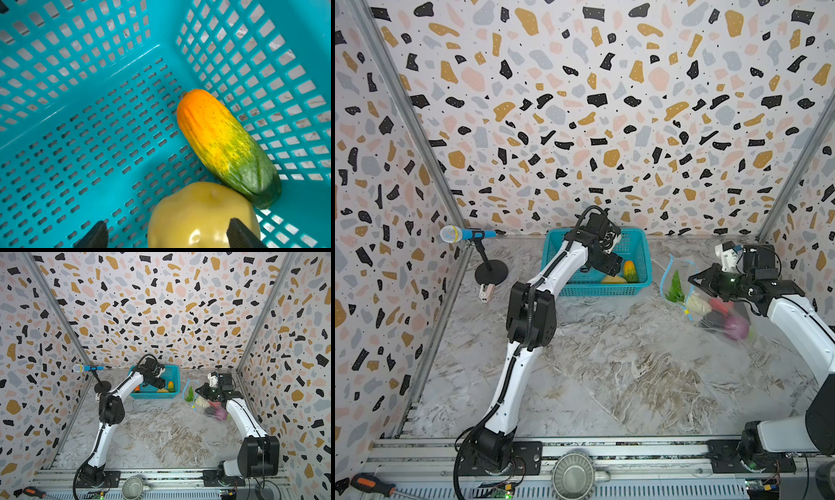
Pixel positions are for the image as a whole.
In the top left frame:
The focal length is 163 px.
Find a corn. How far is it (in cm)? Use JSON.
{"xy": [221, 140], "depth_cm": 13.5}
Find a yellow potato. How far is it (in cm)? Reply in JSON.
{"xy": [195, 226], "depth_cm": 12.0}
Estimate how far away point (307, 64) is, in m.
0.094
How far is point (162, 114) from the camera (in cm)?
17.6
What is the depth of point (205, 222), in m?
0.121
